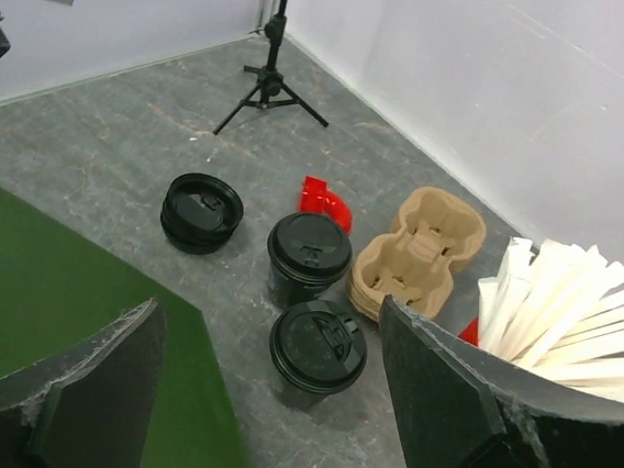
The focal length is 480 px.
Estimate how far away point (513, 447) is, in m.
0.066
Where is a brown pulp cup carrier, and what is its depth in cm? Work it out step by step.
Position in the image: (410, 259)
Edges: (380, 235), (453, 284)
Apparent size = sqrt((453 - 380)**2 + (284 - 235)**2) = 88 px
Physical size ~ 9.8 cm
Distance = focal length * physical size / apparent size = 480 * 9.8 / 88 = 53.5 cm
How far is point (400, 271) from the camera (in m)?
0.570
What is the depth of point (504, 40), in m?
0.645
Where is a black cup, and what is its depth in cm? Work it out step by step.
Position in the image: (309, 248)
Edges: (272, 261), (351, 259)
Apparent size = sqrt((351 - 272)**2 + (261 - 259)**2) = 79 px
Physical size ~ 8.1 cm
Distance = focal length * physical size / apparent size = 480 * 8.1 / 79 = 49.2 cm
